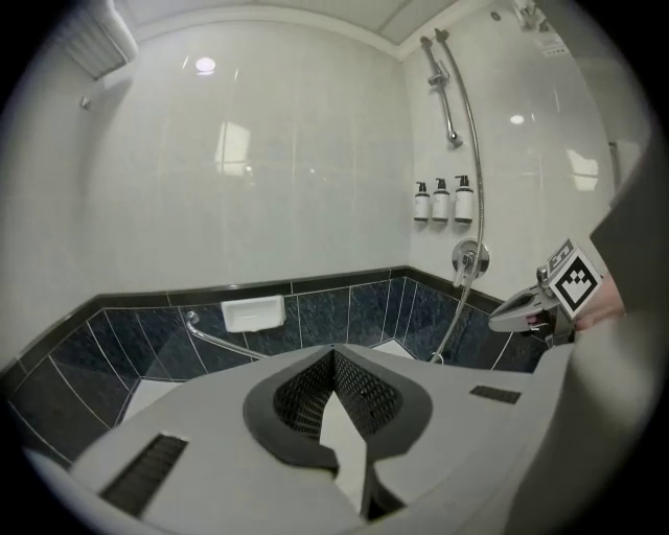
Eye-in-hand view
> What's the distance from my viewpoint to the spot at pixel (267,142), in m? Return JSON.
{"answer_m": 0.423}
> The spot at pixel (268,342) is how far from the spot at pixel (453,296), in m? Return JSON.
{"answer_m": 0.789}
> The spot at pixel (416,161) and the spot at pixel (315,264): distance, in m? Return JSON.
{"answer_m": 0.685}
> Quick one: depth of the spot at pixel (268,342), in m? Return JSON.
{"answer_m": 0.603}
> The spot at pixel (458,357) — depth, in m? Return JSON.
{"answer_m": 0.505}
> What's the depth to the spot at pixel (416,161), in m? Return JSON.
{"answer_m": 0.627}
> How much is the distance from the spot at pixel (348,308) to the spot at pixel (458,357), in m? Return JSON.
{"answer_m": 0.536}
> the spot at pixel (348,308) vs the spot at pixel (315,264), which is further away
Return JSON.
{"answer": "spot at pixel (348,308)"}
